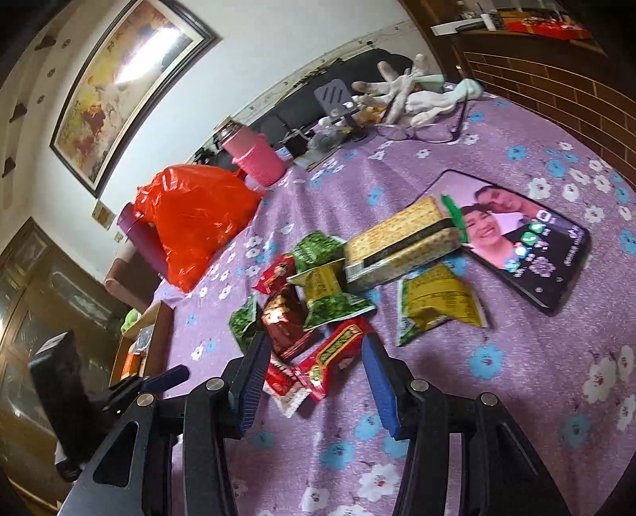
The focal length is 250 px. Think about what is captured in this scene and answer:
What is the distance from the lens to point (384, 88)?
31.2 centimetres

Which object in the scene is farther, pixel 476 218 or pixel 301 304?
pixel 301 304

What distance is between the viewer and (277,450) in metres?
0.151

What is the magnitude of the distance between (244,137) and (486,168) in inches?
17.49

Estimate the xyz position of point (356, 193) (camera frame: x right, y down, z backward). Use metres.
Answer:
(0.053, -0.101, -0.290)

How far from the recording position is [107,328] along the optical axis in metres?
2.344

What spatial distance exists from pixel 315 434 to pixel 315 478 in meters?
0.034

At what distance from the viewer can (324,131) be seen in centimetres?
41.2

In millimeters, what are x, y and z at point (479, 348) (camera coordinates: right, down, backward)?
(99, 45, -117)

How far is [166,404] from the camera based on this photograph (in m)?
0.065

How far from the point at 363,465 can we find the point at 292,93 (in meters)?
1.744

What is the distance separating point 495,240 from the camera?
5.44 inches

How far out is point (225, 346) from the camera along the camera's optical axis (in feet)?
0.878

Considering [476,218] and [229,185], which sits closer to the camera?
[476,218]

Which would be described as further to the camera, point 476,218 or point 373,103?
point 373,103

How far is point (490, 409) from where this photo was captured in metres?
0.058

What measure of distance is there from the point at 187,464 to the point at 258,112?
6.031 ft

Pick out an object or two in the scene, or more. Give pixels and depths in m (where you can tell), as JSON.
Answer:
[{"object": "glossy red plastic bag", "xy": [190, 214], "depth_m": 0.407}, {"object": "flat yellow-green packet", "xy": [433, 301], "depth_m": 0.130}, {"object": "brown cardboard box", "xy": [146, 341]}, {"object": "phone", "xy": [528, 242]}, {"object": "rectangular cracker pack", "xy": [402, 242], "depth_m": 0.174}, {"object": "framed painting", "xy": [119, 79]}]
